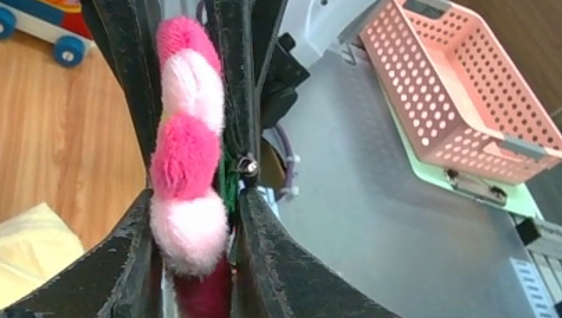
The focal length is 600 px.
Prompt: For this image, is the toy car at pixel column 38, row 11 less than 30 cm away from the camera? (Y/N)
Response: N

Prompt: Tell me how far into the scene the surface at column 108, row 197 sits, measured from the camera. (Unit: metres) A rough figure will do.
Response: Around 0.46 m.

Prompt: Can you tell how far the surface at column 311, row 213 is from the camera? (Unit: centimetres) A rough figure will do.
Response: Around 59 cm.

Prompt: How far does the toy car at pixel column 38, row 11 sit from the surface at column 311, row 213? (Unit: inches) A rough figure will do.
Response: Roughly 12 in.

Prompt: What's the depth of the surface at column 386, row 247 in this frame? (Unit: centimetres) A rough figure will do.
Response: Approximately 63 cm.

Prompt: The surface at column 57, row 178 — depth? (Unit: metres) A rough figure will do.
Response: About 0.44 m.

